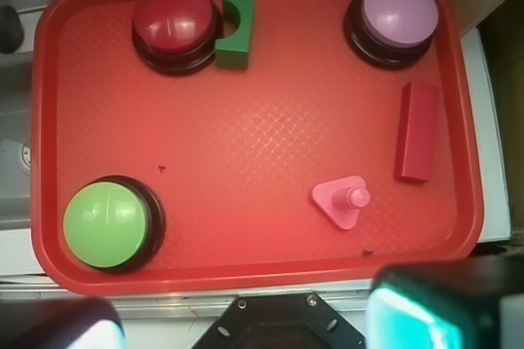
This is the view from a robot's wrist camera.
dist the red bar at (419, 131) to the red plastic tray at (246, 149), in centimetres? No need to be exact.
16 cm

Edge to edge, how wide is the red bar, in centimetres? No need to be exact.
3 cm

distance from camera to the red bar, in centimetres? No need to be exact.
29 cm

